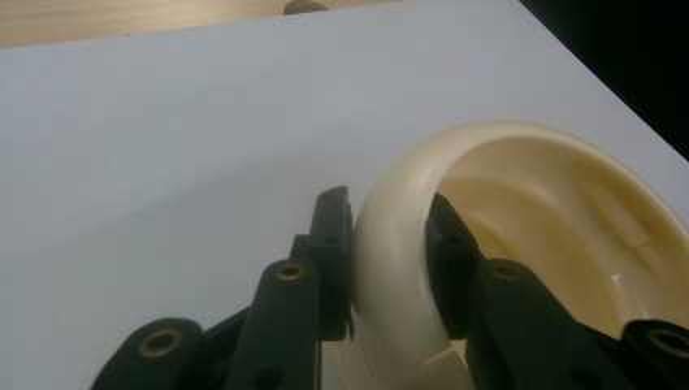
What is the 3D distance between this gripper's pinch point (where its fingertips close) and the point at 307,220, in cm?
9.1

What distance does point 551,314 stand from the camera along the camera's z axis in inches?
2.28

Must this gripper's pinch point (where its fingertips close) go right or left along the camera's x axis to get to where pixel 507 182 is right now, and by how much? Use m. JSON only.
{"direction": "right", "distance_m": 0.045}

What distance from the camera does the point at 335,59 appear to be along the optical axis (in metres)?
0.269

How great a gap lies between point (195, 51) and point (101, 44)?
0.054 metres

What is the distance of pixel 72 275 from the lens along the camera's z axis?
154 mm

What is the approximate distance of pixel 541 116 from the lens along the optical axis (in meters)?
0.308

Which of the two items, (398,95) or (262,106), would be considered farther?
(398,95)

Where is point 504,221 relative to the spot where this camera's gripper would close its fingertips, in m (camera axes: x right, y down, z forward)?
(0.054, 0.003, 0.027)

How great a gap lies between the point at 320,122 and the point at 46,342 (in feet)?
0.581

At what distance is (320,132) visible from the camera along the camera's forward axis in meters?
0.231

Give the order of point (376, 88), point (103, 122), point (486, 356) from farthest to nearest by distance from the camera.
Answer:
point (376, 88)
point (103, 122)
point (486, 356)

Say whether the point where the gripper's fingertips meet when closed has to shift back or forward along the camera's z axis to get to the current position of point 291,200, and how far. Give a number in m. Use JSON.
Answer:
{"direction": "forward", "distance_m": 0.088}

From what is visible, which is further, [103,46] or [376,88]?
[376,88]

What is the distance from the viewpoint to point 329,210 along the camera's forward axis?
0.092m

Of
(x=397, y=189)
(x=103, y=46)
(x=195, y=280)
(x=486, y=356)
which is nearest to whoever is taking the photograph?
(x=486, y=356)

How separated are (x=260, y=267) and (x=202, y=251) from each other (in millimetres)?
30

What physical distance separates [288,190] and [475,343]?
0.504ft

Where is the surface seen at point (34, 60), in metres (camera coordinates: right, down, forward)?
(-0.176, -0.076, 0.199)

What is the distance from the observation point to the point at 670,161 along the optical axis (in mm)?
327

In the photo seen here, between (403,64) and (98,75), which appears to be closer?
(98,75)

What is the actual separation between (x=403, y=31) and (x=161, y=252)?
0.263 meters

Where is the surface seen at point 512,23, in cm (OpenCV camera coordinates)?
(17.9, -18.3, 37.3)

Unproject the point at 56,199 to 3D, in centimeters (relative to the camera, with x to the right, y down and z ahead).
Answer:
(-13.8, 0.2, 16.7)

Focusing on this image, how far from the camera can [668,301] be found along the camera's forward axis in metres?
0.090

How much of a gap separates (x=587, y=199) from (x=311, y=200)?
0.137 m

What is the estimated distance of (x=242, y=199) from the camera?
0.194m
